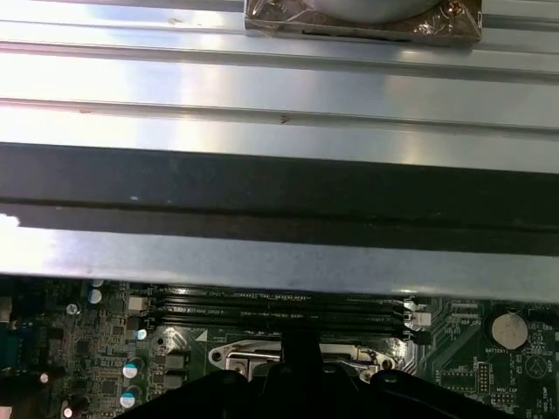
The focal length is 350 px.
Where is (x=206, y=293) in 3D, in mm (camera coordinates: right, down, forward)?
(-39, 44, 190)

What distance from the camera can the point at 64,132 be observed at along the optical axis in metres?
0.228

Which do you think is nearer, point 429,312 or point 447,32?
point 429,312

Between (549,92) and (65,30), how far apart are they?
337mm

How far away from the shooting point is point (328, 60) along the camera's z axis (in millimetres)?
237

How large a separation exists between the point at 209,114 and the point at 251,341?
0.148 metres

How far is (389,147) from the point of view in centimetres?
23.2

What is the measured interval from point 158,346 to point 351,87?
0.203 metres

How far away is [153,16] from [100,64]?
0.049 m

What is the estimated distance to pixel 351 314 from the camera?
192 mm

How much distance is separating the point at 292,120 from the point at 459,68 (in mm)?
122

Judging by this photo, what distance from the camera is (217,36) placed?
0.777 feet

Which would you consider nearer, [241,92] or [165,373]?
[165,373]

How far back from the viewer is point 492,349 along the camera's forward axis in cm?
19.3

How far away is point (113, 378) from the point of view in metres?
0.189

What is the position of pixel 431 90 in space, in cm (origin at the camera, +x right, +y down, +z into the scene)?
(10.6, -8.5, 23.7)

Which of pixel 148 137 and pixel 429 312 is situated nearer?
pixel 429 312

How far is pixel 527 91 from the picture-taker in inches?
9.34

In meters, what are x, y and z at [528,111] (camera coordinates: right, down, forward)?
(0.173, -0.070, 0.236)

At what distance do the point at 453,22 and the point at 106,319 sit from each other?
287 mm

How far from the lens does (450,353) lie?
0.192 meters
